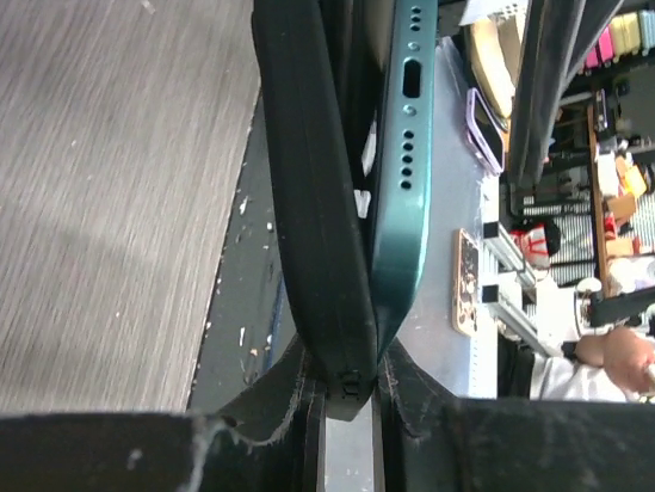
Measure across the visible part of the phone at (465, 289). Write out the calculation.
Actual size: about 14.9 cm
Endpoints: (464, 334), (467, 234)
Size in pixels = sqrt((467 - 464)^2 + (334 - 234)^2) = 100 px
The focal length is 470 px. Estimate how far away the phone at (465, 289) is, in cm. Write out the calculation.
Depth = focal length * actual size / size in pixels = 470 * 14.9 / 100 = 70.0 cm
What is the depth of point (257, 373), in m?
0.335
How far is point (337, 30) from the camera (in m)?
0.094
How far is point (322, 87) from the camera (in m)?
0.083
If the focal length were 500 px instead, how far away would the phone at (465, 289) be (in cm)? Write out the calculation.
Depth = focal length * actual size / size in pixels = 500 * 14.9 / 100 = 74.5 cm
